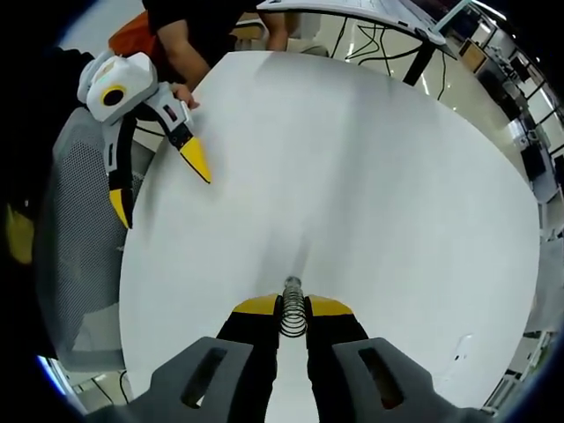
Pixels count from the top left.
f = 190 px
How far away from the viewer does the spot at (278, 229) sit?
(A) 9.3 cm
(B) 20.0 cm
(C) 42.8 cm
B
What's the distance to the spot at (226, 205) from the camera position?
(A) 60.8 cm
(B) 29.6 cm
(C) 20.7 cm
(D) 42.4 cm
C
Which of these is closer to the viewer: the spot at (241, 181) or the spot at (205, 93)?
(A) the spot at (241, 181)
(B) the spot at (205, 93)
A
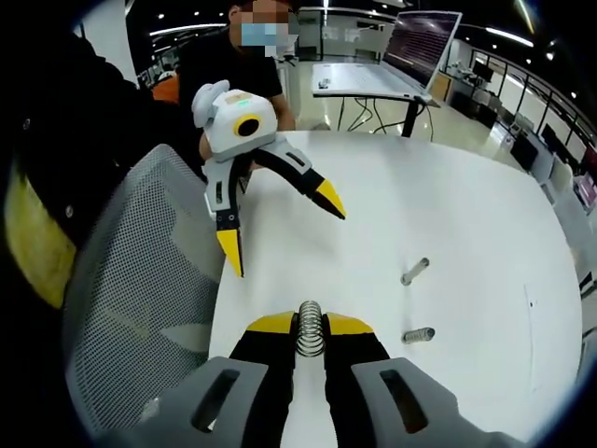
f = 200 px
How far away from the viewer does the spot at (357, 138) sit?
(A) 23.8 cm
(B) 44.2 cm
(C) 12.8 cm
B
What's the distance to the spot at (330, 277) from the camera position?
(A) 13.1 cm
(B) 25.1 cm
B
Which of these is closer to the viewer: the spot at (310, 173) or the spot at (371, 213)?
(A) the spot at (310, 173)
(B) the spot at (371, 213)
A
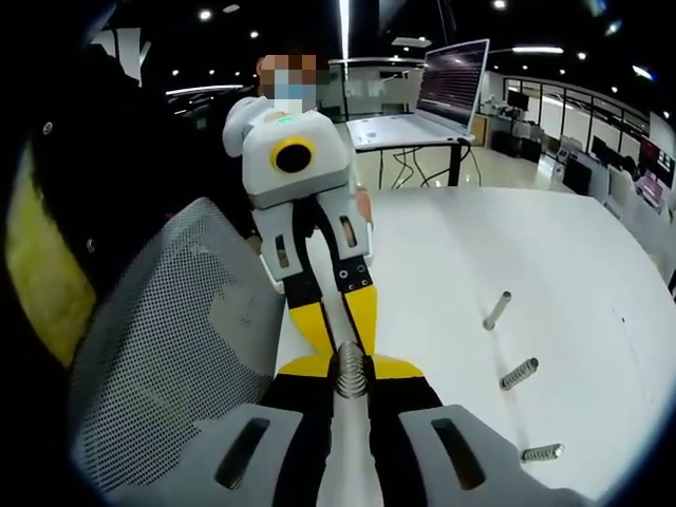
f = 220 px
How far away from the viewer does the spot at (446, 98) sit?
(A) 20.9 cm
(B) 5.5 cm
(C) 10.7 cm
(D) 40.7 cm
D
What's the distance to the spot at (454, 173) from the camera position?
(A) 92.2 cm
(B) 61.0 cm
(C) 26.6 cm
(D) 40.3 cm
B
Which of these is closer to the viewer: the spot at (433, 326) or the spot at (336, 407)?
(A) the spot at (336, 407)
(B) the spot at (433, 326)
A
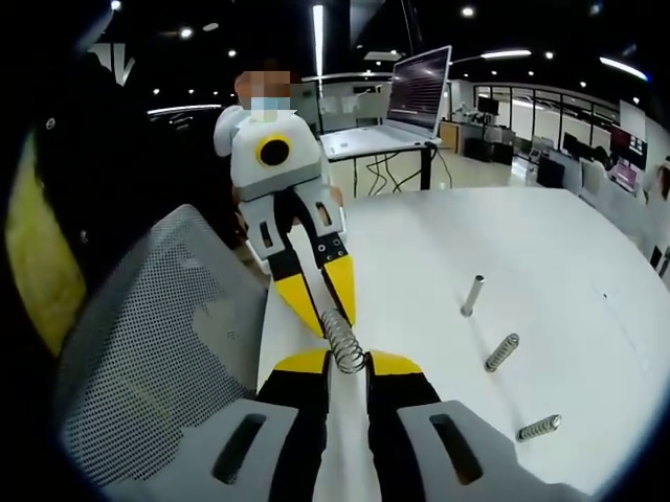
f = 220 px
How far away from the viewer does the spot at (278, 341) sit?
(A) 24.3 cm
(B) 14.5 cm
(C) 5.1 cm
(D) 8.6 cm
A
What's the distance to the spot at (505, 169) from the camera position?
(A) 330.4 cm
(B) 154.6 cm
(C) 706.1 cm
A
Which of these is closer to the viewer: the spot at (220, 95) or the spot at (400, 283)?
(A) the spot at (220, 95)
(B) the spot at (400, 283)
B
